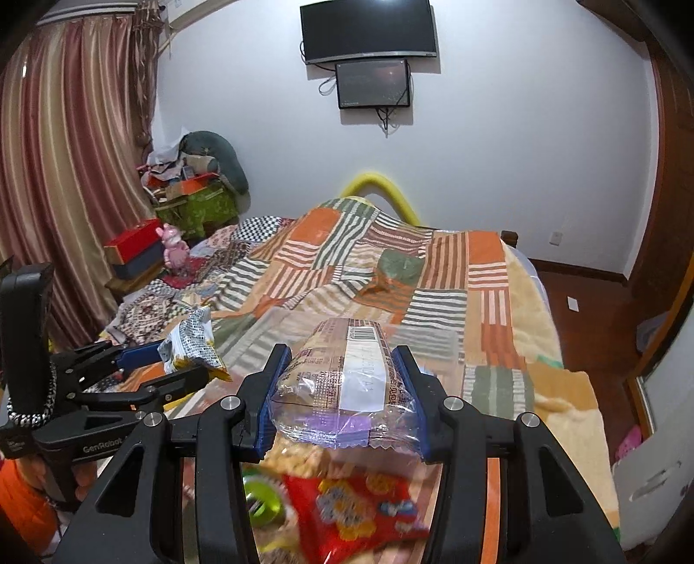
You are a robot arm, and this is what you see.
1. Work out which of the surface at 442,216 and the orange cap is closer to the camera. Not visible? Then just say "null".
null
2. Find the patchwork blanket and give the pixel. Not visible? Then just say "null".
434,269
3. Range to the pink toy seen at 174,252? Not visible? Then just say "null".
~992 millimetres.
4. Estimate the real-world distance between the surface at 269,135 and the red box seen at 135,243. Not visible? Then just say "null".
~1069 millimetres.
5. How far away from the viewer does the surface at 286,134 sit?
~1454 millimetres.
